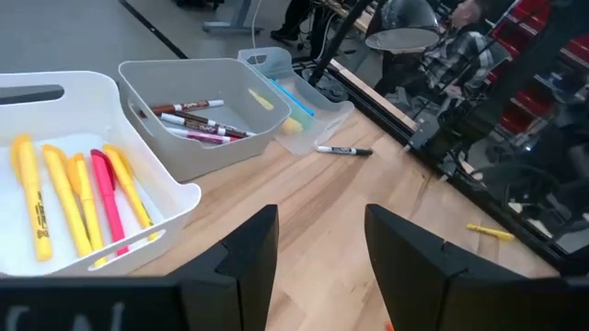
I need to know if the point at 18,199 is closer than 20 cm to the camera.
no
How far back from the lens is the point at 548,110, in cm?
333.3
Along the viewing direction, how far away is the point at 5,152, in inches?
11.3
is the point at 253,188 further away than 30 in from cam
no
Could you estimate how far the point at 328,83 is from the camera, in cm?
70.8
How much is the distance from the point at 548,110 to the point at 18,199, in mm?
4407
